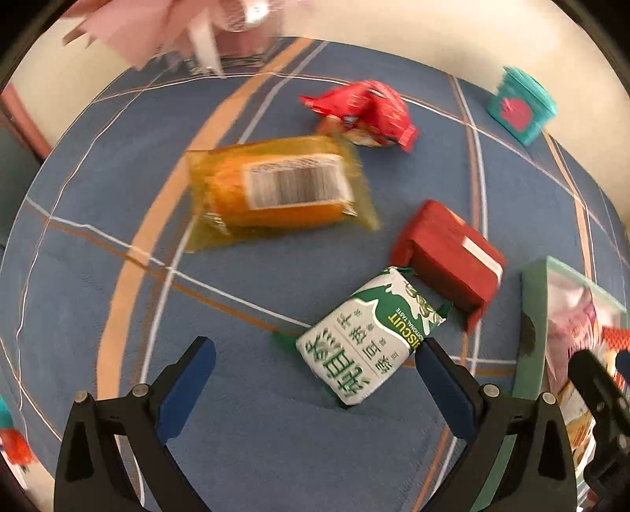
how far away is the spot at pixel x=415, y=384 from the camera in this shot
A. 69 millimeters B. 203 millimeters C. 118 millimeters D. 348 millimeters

C

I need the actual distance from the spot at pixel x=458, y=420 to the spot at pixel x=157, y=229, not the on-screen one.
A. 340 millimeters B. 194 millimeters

B

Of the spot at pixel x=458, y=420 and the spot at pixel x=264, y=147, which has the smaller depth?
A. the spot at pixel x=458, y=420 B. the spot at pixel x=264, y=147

A

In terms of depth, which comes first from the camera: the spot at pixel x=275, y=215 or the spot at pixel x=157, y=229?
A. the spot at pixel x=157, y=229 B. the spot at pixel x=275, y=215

B

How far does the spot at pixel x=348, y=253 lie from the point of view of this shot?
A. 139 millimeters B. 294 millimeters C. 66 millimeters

A

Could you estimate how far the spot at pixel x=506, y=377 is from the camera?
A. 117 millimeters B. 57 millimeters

A

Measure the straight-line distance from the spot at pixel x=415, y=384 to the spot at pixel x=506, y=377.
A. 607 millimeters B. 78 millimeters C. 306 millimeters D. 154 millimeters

B

